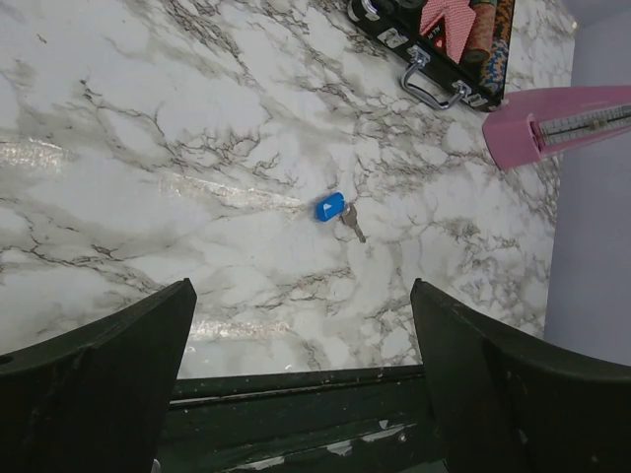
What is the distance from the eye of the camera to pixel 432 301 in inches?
4.91

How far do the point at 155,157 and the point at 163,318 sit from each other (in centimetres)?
22.8

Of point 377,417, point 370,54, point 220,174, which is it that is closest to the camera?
point 220,174

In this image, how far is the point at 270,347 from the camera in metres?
0.386

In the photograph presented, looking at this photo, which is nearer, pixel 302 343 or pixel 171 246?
pixel 171 246

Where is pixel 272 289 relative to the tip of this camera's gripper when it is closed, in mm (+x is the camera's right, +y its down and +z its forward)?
(-39, 29, 236)

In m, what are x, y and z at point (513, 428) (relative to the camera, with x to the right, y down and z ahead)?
(0.037, 0.036, 0.073)

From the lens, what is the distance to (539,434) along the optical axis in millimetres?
65

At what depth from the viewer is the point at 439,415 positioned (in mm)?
117

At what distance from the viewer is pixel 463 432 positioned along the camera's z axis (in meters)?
0.097

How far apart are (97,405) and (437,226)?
0.516 m

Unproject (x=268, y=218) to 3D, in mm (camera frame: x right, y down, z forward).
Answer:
(-48, -22, 378)

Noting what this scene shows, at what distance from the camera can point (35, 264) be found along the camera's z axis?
26.5 centimetres

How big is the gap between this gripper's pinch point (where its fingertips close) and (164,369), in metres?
0.055

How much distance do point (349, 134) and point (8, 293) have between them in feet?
1.124

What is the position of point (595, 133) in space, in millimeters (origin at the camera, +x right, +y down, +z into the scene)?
(395, -153, 543)

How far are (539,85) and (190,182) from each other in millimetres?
722

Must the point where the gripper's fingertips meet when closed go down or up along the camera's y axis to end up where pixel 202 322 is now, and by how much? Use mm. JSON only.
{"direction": "down", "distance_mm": 54}

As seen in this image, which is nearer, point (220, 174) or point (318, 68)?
point (220, 174)

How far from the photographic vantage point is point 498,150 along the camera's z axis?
0.621 m

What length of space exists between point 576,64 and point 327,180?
0.784 m

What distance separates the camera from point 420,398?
543 mm

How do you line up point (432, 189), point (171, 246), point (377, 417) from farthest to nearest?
point (432, 189) > point (377, 417) > point (171, 246)

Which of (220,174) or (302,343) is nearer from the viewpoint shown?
(220,174)

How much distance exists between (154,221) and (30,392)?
264 mm

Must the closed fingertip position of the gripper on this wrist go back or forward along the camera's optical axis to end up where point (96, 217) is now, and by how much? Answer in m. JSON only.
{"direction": "forward", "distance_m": 0.137}

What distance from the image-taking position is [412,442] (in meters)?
0.532
